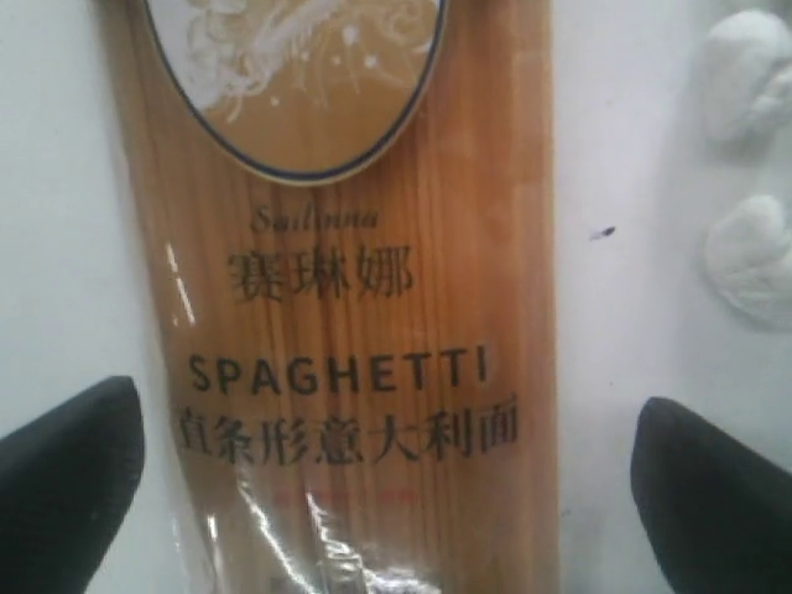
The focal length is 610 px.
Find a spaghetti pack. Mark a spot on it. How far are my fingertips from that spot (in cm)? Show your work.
Where the fingertips would meet: pixel (392, 432), depth ≈ 12.0 cm
Spaghetti pack: pixel (360, 308), depth ≈ 11.2 cm
Ahead = object depth - fingertip depth = 11.2 - 12.0 = -0.8 cm
Right of the fingertips ≈ -0.6 cm
Down from the fingertips ≈ -2.5 cm
Distance = sqrt(ahead^2 + right^2 + down^2) = sqrt((-0.8)^2 + (-0.6)^2 + (-2.5)^2) = 2.7 cm
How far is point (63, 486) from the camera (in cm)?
9.3
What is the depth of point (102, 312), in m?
0.147
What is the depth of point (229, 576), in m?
0.134
